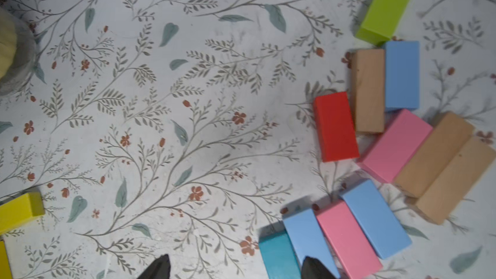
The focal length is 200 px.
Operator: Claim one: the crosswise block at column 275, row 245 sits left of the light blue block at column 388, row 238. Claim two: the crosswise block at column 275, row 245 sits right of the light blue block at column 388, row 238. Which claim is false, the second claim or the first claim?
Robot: the second claim
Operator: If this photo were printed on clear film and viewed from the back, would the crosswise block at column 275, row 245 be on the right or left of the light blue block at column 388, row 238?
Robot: right
